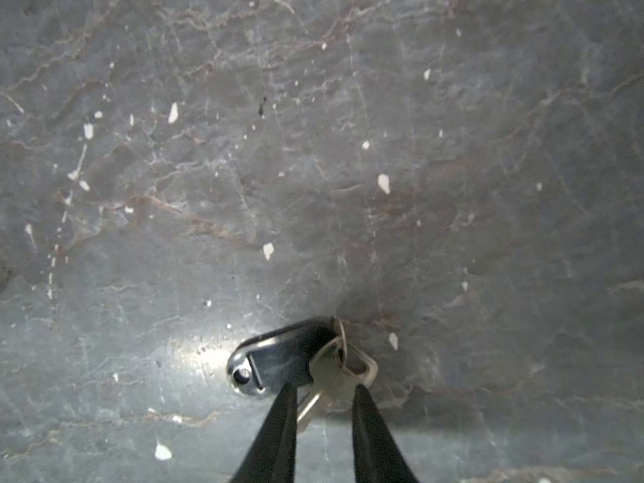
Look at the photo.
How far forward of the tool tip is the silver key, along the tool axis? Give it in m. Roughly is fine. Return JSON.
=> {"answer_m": 0.01}
